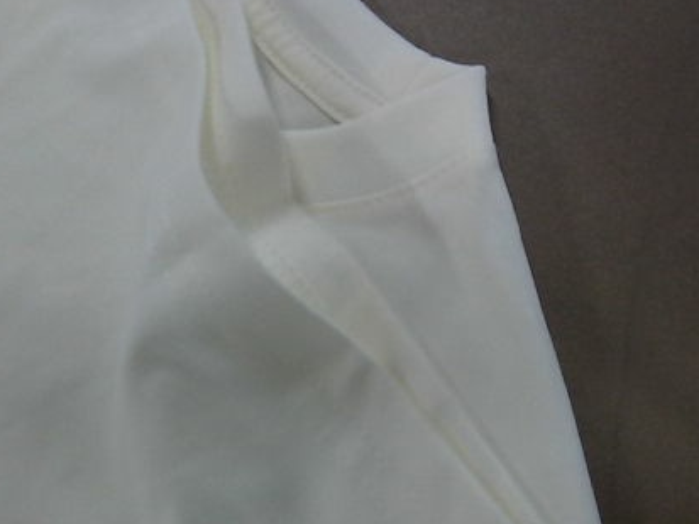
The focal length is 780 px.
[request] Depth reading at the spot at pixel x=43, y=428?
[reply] 19.1 centimetres
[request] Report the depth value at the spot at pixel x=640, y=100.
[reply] 18.3 centimetres
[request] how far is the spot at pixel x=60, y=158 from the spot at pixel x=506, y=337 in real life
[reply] 12.5 centimetres
